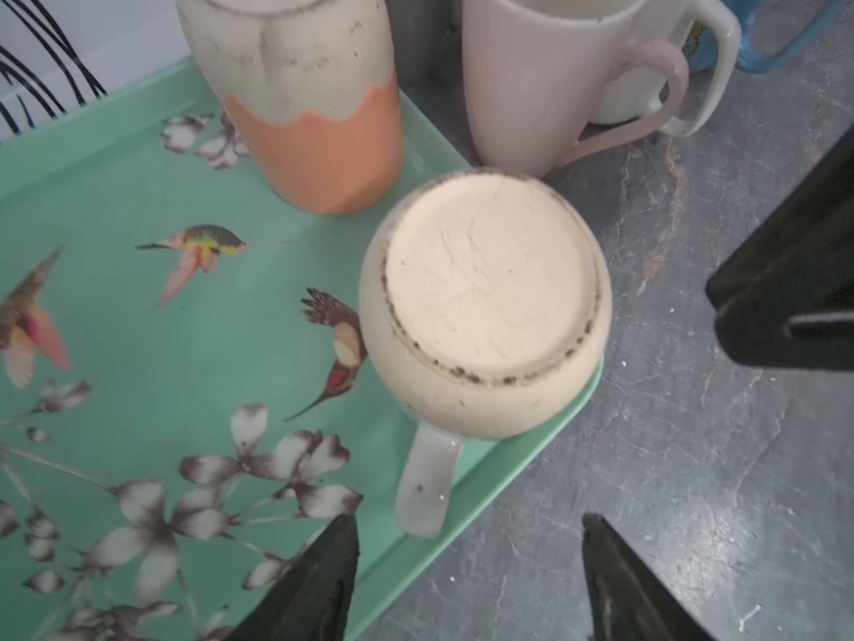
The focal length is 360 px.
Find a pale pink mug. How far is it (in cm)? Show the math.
Position in the image: (543, 84)
Edge pixels: (464, 88), (686, 88)
Size in pixels = 686 - 464 = 222 px
True size ≈ 10.6 cm
Distance from the camera = focal length * true size / size in pixels = 360 * 10.6 / 222 = 17.2 cm
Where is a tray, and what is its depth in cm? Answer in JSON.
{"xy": [128, 333], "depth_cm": 18.6}
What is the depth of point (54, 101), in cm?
24.4
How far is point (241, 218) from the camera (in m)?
0.212
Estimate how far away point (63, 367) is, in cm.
17.9
